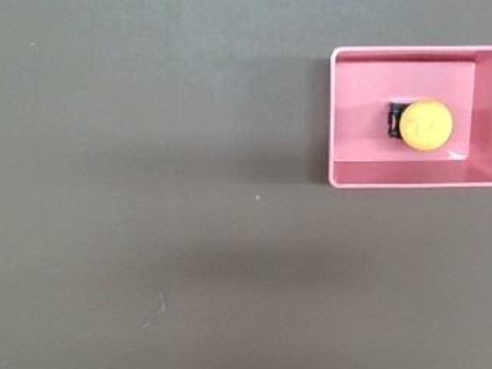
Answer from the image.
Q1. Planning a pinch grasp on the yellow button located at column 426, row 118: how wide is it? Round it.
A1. 4 cm

